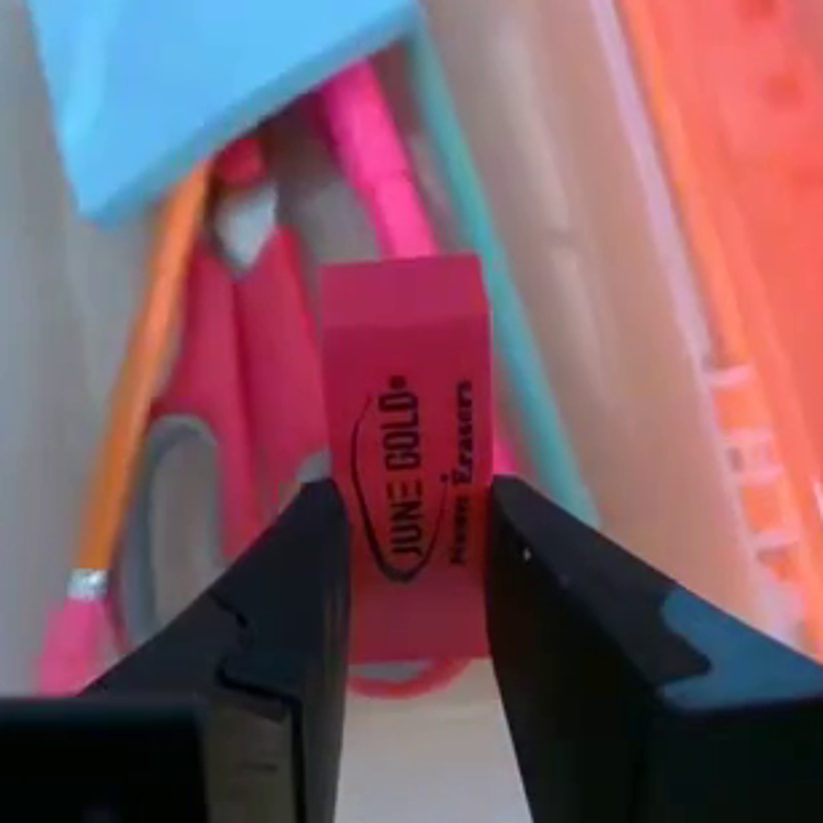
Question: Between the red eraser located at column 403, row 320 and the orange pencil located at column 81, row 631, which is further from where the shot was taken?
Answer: orange pencil

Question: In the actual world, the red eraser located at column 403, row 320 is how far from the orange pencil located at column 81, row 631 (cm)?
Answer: 10.4

